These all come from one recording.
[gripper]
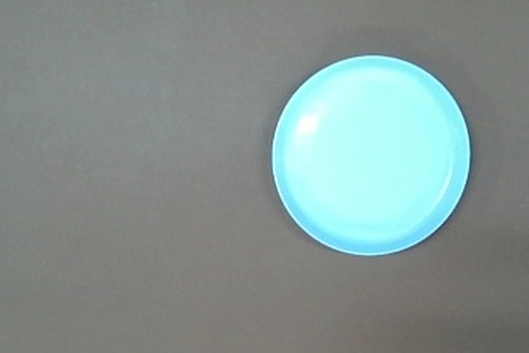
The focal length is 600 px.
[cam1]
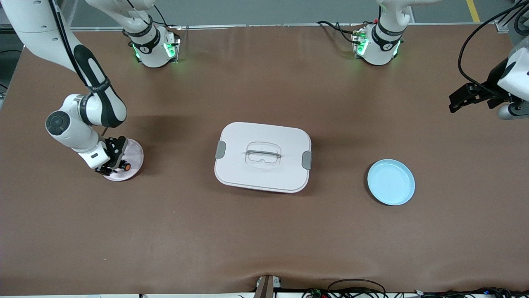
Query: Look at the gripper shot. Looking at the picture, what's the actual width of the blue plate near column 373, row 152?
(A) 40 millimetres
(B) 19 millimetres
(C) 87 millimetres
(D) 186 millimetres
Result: D
